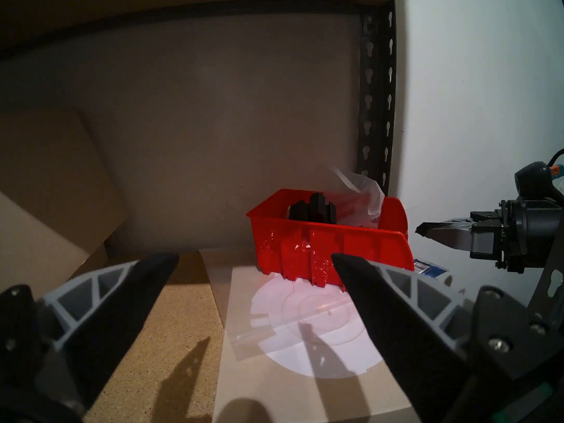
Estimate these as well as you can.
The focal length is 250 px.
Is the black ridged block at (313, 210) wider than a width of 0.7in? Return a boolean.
True

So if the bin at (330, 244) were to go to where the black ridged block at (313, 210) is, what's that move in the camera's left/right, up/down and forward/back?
Left: 0.6in, up: 1.2in, forward: 0.4in

